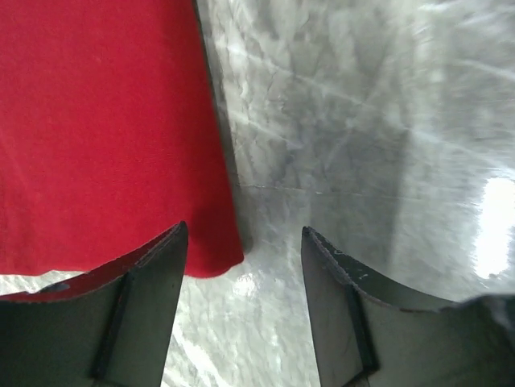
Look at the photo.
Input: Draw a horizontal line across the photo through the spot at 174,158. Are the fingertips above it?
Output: No
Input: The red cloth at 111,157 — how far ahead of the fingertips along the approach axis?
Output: 6 centimeters
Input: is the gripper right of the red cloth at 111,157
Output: Yes
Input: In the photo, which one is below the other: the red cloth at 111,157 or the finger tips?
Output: The finger tips
